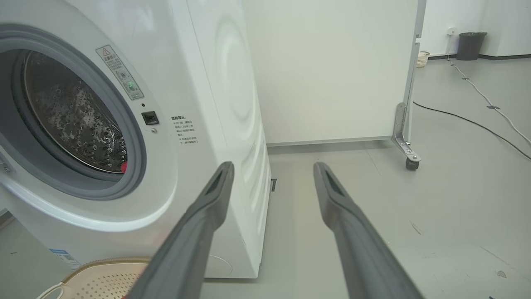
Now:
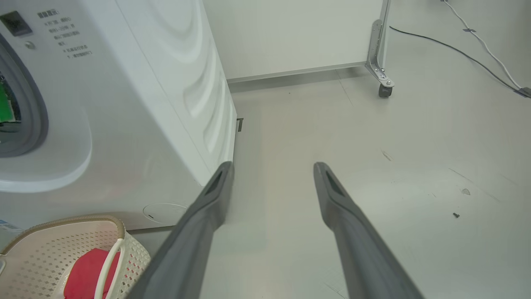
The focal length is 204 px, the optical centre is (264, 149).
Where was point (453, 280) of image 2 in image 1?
out of view
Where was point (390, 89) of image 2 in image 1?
[416, 163]
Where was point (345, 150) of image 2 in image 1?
[374, 220]
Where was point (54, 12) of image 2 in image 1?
[182, 117]
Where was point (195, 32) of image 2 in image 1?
[250, 114]
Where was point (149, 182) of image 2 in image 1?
hidden
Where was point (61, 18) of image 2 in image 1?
[185, 121]
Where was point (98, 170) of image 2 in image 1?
[166, 219]
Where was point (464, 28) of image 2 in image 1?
[488, 105]
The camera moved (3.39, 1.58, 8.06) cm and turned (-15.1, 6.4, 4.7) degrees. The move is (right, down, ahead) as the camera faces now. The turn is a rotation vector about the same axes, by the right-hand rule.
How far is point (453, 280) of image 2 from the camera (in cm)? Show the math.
In image 1: out of view, so can't triangulate
Depth ≈ 34.7 cm
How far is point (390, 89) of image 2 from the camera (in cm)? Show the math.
In image 1: (416, 163)
Lens distortion: small
Without the rotation = (416, 163) rotated by (15.1, -6.4, -4.7) degrees = (385, 99)
Shift in y = 99 − 89 = 10 px
Pixels from centre = 99 − 149 = -50 px
Depth = (focal length × move down − pixels from centre × move ahead) ÷ shift = (204 × 1.58 − (-50) × 8.06) ÷ 10 = (322.32 − (-403)) ÷ 10 = 725.32 ÷ 10 = 72.5 cm
